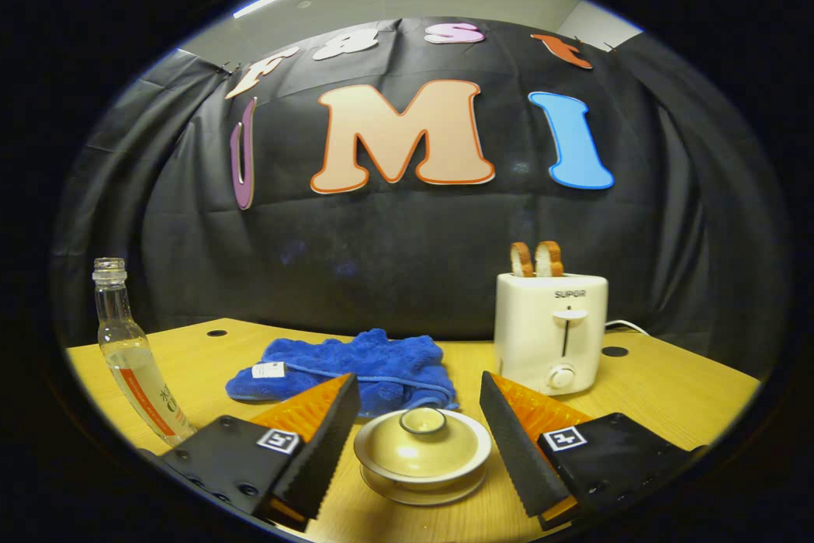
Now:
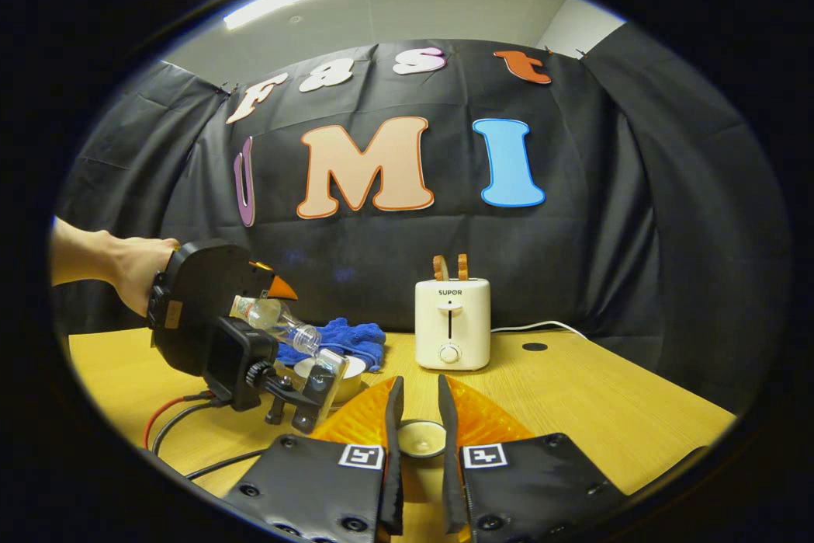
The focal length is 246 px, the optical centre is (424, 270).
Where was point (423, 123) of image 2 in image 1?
[473, 87]
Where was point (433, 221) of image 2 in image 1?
[492, 201]
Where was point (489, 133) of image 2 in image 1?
[547, 106]
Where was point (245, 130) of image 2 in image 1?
[247, 101]
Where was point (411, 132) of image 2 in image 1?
[461, 95]
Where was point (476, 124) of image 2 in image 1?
[532, 96]
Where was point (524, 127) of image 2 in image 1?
[582, 106]
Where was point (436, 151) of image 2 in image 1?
[491, 120]
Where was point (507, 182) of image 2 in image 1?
[575, 160]
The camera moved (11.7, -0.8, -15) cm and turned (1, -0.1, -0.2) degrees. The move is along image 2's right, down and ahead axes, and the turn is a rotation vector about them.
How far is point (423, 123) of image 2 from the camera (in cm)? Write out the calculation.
Match in image 1: (473, 87)
Lens distortion: too large to triangulate
Depth ≈ 57.7 cm
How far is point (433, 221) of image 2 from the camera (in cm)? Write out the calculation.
Match in image 1: (492, 201)
Lens distortion: too large to triangulate
Depth ≈ 60.4 cm
